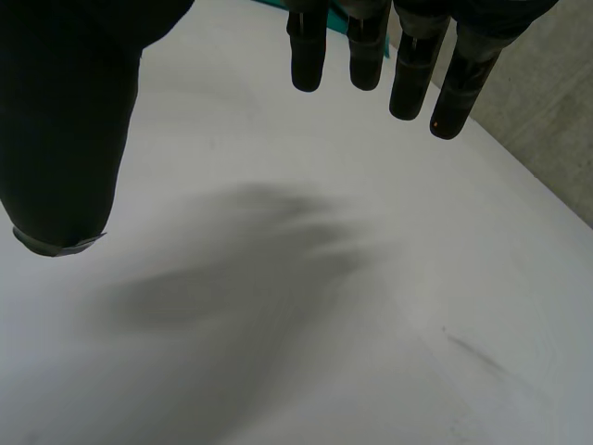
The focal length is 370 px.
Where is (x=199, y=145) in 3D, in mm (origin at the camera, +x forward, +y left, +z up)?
(242, 62, 49)

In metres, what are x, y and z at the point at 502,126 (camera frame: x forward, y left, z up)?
(0.664, -0.384, 0.170)

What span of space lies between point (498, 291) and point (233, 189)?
225 mm

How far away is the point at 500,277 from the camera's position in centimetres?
30.8

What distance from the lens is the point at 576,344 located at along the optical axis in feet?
0.961

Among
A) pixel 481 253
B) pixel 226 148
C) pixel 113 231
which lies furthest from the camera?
pixel 481 253

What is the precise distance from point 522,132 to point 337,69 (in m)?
0.385

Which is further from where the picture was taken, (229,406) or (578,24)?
(578,24)

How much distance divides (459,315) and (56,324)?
0.756 feet

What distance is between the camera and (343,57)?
0.528 metres

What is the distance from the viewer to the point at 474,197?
1.332 feet

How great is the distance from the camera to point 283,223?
227 mm

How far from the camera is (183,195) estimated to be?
0.673 feet

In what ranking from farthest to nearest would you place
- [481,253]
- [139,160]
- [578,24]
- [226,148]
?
[578,24] > [481,253] > [226,148] > [139,160]

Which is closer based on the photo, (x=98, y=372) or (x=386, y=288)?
(x=98, y=372)

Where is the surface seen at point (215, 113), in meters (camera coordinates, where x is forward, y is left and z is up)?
(0.277, 0.059, 0.080)

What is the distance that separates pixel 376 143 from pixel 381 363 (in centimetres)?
24.8

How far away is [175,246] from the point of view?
0.594 feet

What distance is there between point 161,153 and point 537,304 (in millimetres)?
320

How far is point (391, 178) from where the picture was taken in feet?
1.107

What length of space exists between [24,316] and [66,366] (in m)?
0.025

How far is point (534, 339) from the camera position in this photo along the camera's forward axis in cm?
26.8

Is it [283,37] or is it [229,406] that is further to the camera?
[283,37]
